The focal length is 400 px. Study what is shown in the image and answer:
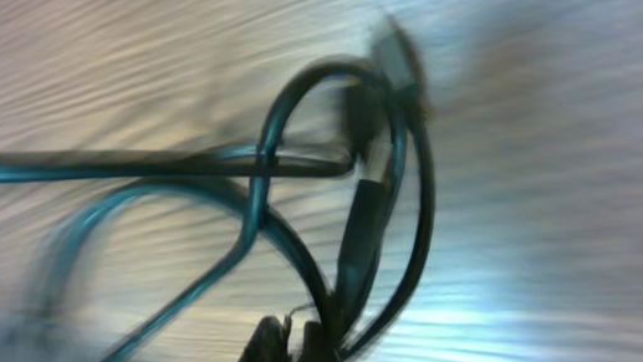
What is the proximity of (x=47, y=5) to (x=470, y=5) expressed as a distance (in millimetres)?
188

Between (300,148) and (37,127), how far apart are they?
156 mm

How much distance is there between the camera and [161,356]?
0.251m

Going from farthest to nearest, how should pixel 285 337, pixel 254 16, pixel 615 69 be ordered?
pixel 254 16 > pixel 615 69 > pixel 285 337

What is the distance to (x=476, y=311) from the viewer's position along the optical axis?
0.568 ft

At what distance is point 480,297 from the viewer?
0.560 ft

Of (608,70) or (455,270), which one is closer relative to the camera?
(608,70)

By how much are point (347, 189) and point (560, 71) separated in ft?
0.279

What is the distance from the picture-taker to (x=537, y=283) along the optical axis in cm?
16.1

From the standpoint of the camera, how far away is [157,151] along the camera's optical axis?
0.642 feet

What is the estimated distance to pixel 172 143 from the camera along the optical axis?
7.55 inches

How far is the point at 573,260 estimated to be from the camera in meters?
0.154

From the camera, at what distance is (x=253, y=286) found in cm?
20.7

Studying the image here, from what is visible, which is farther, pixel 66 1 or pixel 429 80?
pixel 66 1

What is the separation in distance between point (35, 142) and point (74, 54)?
65 mm

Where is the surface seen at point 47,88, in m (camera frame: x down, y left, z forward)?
(-0.048, 0.144, 0.204)

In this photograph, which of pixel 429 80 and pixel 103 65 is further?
pixel 103 65

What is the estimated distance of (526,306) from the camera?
0.544ft

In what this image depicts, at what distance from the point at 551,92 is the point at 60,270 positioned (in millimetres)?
288

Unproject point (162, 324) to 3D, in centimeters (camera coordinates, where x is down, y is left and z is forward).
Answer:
(8.8, 9.8, 23.9)

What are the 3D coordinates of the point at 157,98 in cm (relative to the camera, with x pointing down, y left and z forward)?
(-3.8, 7.7, 18.6)

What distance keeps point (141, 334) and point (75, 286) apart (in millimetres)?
55

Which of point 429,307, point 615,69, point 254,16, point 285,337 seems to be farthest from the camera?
point 429,307
